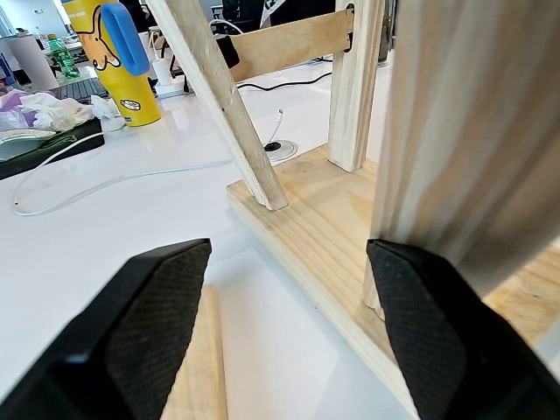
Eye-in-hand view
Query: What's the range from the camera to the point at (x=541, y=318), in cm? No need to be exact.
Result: 13 centimeters
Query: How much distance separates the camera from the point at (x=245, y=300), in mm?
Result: 190 millimeters
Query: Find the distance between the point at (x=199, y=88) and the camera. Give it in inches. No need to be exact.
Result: 6 inches
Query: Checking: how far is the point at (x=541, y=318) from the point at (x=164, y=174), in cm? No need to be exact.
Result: 38 centimeters
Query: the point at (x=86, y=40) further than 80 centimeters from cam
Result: no
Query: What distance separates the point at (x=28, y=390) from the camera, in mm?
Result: 41 millimeters
